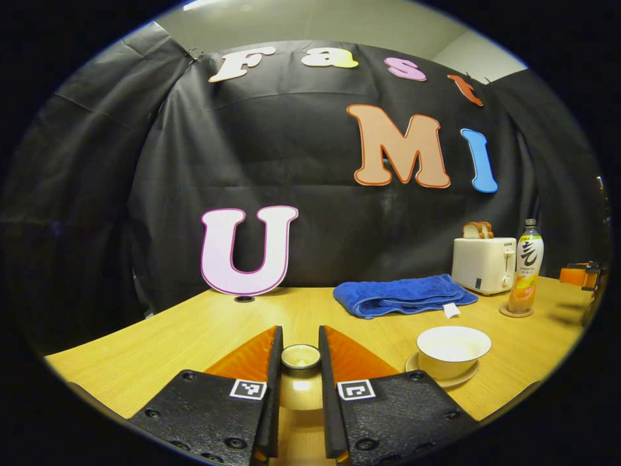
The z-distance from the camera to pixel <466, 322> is 26 centimetres.
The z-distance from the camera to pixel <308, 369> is 10 centimetres.
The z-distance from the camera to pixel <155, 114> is 47 centimetres.
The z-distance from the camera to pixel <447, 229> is 59 centimetres.
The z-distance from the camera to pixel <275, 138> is 58 centimetres.
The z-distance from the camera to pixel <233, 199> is 61 centimetres.
